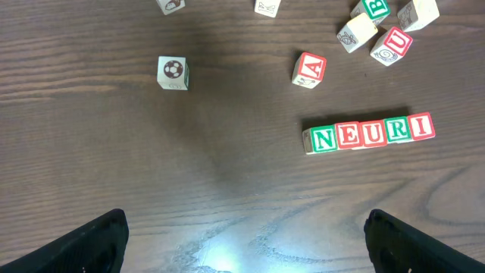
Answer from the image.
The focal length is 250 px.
What forward distance along the gripper's pointing direction separates the fingertips from the cube at (358, 31)?
253 mm

Should the gripper go up or down in the onboard camera view so it's aimed squarely at the cube at (358, 31)?
up

Looking at the image, how far left or right of the fingertips is the cube at (358, 31)?
139 mm right

